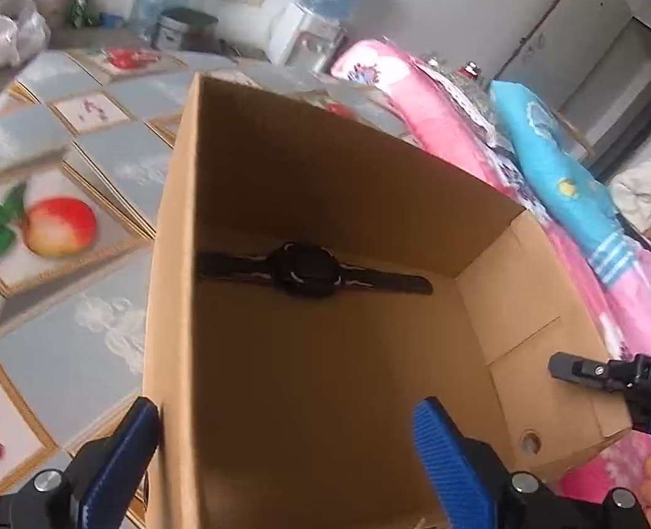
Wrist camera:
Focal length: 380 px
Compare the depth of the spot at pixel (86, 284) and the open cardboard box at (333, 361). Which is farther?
the open cardboard box at (333, 361)
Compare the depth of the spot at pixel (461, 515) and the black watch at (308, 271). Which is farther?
the black watch at (308, 271)
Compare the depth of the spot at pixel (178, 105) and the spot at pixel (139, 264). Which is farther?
the spot at pixel (178, 105)
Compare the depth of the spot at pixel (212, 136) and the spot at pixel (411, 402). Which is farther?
the spot at pixel (411, 402)
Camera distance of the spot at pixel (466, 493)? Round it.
about 7 cm
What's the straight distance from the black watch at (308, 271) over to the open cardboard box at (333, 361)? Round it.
about 6 cm
